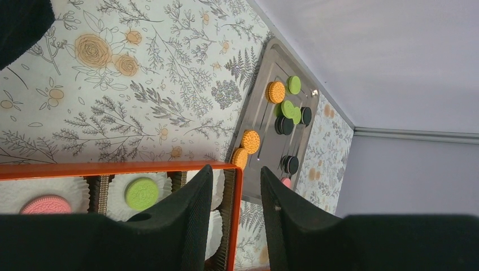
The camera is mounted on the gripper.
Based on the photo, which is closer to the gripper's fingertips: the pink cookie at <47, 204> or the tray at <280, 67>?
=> pink cookie
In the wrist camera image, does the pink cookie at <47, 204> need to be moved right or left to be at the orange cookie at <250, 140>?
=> right
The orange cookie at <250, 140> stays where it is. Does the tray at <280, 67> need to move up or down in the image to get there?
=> down
